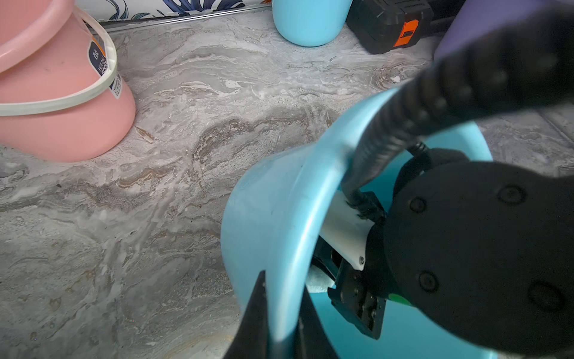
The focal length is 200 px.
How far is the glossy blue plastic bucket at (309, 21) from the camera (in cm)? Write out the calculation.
Actual span ≈ 13.1 cm
Edge pixels: (274, 23), (344, 23)
Span in the image = 344 − 274 = 70 px
Distance = focal length × actual span / span in the image = 200 × 13.1 / 70 = 37.4 cm
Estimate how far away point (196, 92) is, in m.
0.357
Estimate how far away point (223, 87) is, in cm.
35.9
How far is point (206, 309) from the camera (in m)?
0.247
